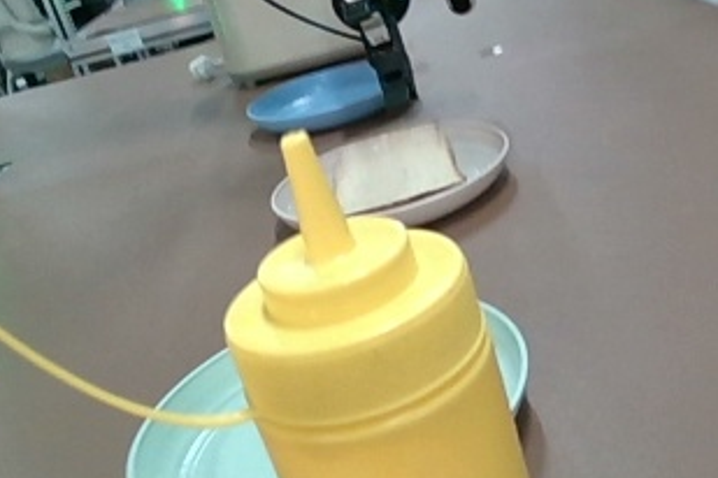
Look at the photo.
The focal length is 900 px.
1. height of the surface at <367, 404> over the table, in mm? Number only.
152
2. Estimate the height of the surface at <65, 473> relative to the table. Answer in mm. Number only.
0
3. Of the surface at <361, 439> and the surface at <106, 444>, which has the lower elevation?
surface at <106, 444>
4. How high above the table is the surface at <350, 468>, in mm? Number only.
138
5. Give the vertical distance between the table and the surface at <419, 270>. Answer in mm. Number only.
167
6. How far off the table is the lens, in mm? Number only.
257
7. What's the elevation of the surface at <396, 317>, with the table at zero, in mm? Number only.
165
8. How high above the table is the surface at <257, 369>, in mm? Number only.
164
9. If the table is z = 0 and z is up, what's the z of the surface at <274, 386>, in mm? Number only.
160
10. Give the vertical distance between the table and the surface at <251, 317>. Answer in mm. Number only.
170
